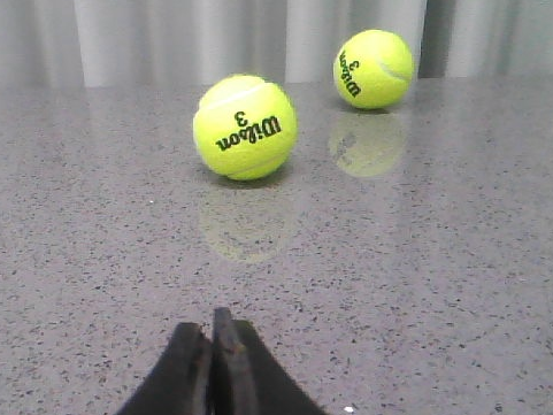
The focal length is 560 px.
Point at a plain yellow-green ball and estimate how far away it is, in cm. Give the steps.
Location: (246, 115)
Endpoints: (244, 75), (244, 179)
Apparent size = 179 - 75 = 104 px
Real size ≈ 6.6 cm
Depth = focal length * real size / apparent size = 560 * 6.6 / 104 = 35.5 cm
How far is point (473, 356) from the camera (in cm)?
21.5
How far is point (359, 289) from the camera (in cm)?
25.8
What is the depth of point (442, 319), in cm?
23.6
